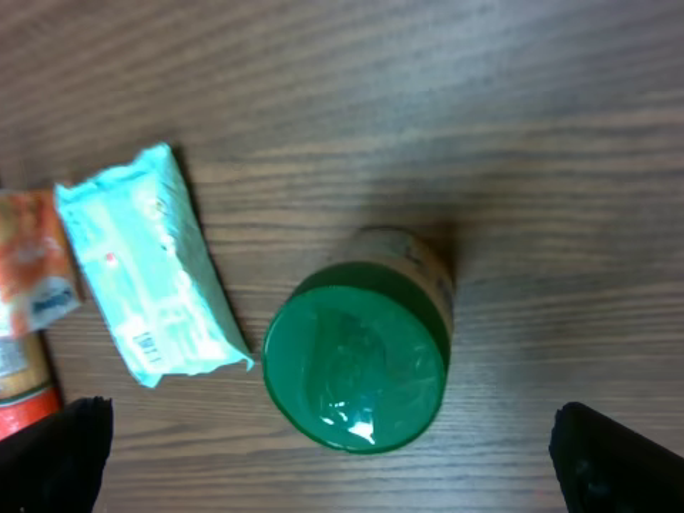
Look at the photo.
Which side of the teal plastic tissue pack, right or left in the camera view, faces away from the green-lidded jar?
Answer:
left
If only the right half of the picture were blacked out, would the teal plastic tissue pack be mostly blacked out too?
Answer:
no
When painting this scene from back to front, would the teal plastic tissue pack be painted before the green-lidded jar?
Answer:
yes
Sorting objects by depth in ascending order, with depth measured from the camera, which comes first, the teal plastic tissue pack or the green-lidded jar?
Answer:
the green-lidded jar
